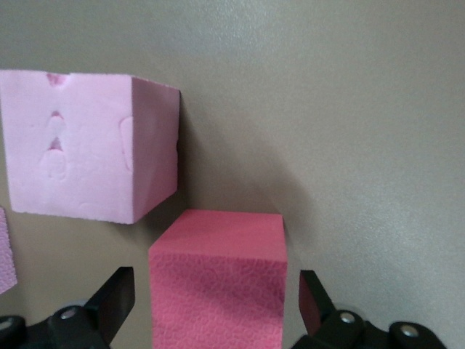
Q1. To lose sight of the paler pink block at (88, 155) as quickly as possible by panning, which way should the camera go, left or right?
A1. right

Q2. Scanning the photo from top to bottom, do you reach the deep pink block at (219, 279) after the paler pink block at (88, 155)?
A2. yes

